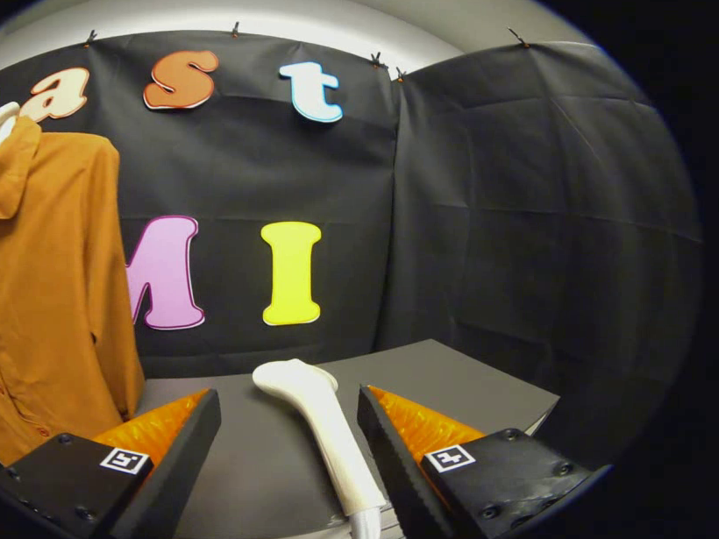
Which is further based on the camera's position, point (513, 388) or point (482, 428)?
point (513, 388)

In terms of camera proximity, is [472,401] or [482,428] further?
[472,401]

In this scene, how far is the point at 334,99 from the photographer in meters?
0.771

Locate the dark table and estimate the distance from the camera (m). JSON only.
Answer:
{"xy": [469, 388], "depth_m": 0.355}

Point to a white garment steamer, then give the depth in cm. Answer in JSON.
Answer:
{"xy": [324, 428], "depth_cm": 22.7}

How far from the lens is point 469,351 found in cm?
82.4

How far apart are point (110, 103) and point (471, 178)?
104.9cm

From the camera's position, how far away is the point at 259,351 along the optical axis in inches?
29.03

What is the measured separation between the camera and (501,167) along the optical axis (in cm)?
72.4

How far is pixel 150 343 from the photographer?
1.786 ft

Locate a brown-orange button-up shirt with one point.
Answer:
(17, 296)

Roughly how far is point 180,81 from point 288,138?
1.226 ft

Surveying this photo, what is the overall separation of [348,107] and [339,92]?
0.230 feet

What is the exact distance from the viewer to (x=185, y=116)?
0.530 metres

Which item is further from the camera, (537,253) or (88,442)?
(537,253)

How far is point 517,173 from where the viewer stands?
27.03 inches

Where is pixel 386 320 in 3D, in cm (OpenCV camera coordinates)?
(9.6, 19.6, 96.5)

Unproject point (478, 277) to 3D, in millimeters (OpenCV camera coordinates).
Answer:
(362, 25, 815)

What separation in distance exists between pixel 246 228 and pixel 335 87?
24.58 inches

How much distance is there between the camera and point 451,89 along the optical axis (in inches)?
31.19
